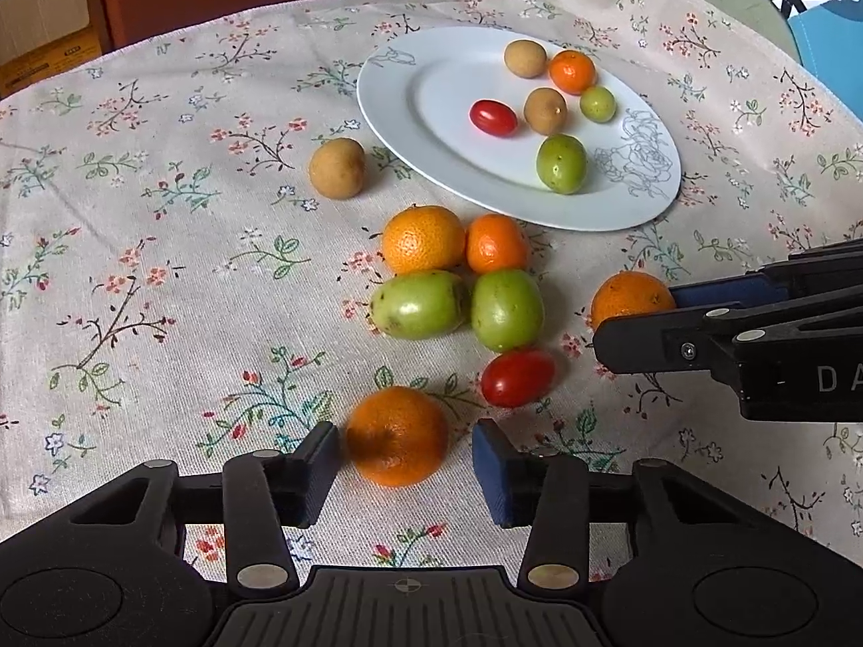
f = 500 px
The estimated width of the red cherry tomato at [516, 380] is 2 cm.
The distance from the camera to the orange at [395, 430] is 15 cm.
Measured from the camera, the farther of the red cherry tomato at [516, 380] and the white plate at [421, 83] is the white plate.
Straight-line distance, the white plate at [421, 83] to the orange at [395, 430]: 23 cm.
